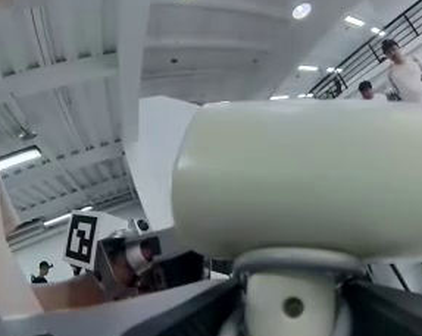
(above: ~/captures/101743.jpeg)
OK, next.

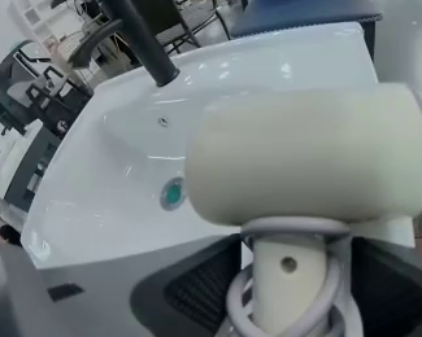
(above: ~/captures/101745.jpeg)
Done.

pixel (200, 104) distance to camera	279 mm
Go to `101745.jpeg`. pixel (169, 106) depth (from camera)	312 mm
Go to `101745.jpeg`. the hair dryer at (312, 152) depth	61 mm
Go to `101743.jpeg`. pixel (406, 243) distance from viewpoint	53 mm
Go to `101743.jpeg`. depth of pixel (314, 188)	64 mm
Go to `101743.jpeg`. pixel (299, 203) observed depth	66 mm
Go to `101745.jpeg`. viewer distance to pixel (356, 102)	55 mm
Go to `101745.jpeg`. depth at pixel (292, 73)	196 mm
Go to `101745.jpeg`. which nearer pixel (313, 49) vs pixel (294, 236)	pixel (294, 236)
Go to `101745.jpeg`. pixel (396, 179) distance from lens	48 mm
